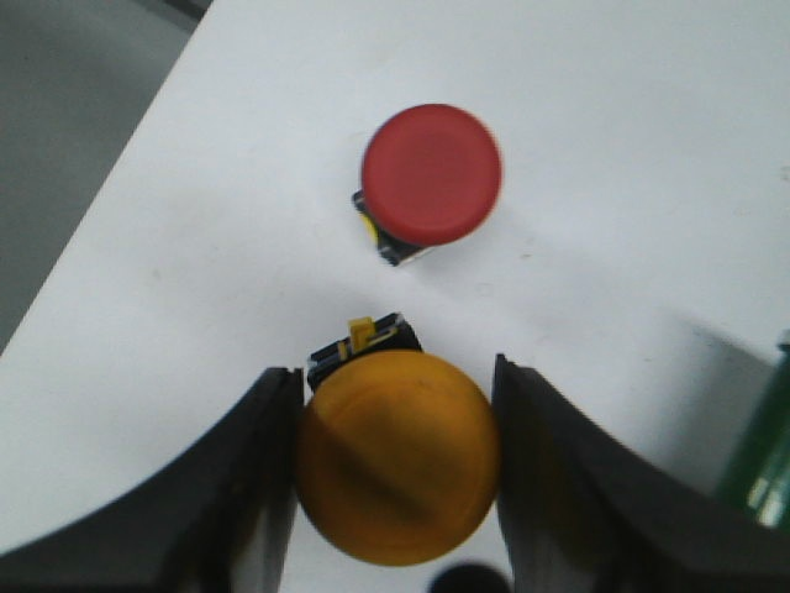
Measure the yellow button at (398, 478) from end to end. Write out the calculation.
Actual span: about 3.8 cm
Edges: (398, 351), (398, 565)
Apparent span = 565 - 351 = 214 px
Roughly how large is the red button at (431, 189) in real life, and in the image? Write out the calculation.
Actual span: about 3.7 cm
Edges: (431, 104), (431, 245)
Apparent span = 245 - 104 = 141 px
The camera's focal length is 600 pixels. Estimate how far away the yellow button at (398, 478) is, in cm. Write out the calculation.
Distance = focal length * actual span / apparent span = 600 * 3.8 / 214 = 10.7 cm
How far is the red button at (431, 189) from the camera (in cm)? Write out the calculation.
Distance = focal length * actual span / apparent span = 600 * 3.7 / 141 = 15.7 cm
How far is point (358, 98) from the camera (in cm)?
23.5
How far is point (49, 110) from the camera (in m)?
1.019
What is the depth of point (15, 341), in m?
0.225
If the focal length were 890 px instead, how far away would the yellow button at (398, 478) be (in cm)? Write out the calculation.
Distance = focal length * actual span / apparent span = 890 * 3.8 / 214 = 15.8 cm
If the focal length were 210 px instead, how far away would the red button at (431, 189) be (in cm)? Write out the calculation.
Distance = focal length * actual span / apparent span = 210 * 3.7 / 141 = 5.5 cm
